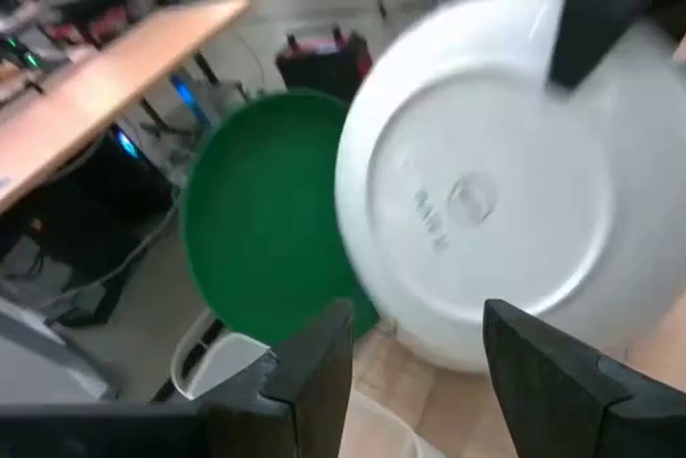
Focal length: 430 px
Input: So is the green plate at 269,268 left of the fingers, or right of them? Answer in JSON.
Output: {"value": "left"}
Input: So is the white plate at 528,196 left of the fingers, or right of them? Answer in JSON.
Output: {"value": "right"}
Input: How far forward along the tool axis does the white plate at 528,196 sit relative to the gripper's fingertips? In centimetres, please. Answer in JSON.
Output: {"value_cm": 11}
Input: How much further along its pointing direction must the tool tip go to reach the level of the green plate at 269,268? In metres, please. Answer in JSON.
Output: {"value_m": 0.27}
